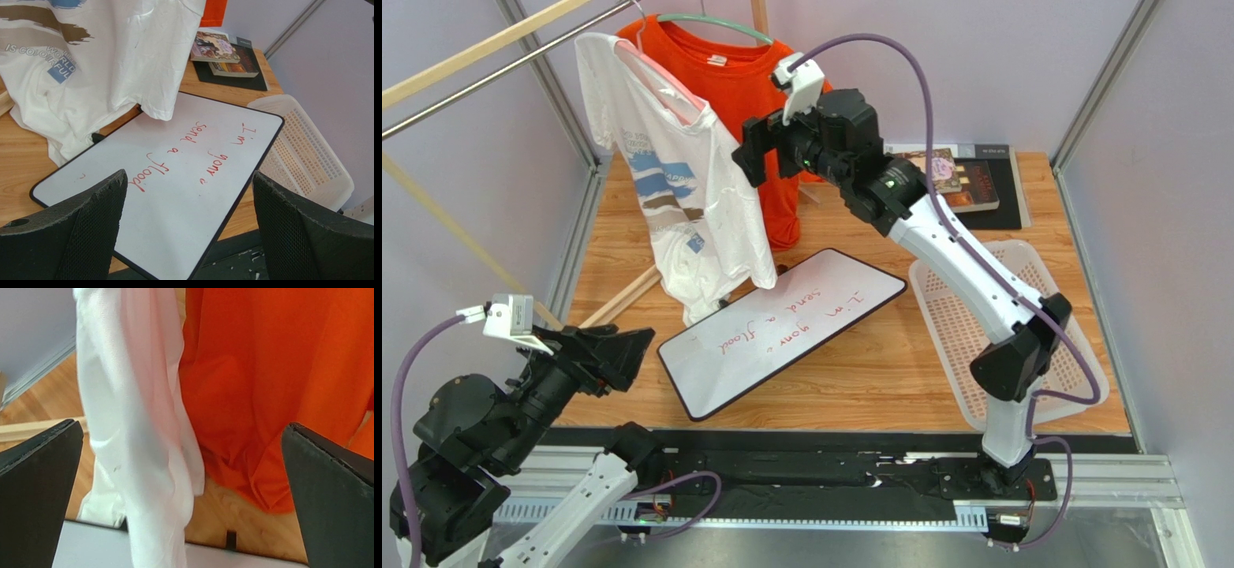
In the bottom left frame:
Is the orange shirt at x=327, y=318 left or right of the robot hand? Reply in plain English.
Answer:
The orange shirt at x=327, y=318 lies to the gripper's right.
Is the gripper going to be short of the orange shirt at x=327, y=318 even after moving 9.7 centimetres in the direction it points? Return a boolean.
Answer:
true
